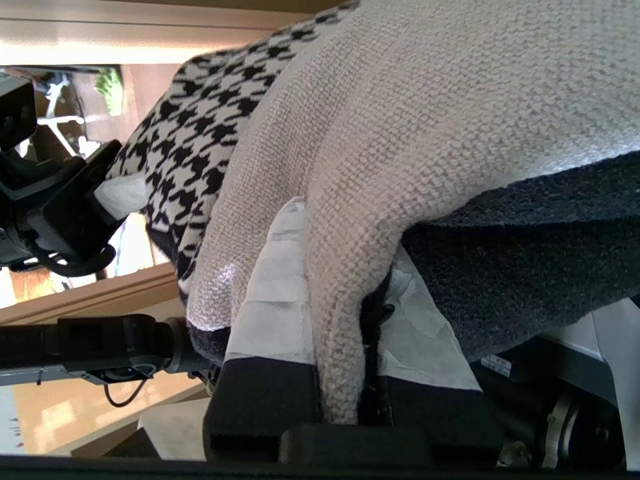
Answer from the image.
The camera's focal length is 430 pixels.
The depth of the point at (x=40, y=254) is 13in.
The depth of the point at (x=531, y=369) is 22in.
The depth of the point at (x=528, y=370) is 22in.
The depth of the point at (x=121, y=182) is 12in.
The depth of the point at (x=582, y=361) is 19in.
